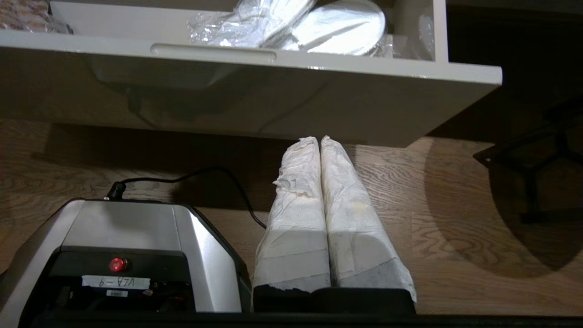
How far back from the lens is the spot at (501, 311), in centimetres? 80.9
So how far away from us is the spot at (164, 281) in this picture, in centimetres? 56.0
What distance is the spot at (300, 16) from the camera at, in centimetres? 46.4
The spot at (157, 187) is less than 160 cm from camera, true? Yes
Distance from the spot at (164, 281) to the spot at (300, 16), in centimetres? 53.9
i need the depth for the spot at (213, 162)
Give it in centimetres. 86.7
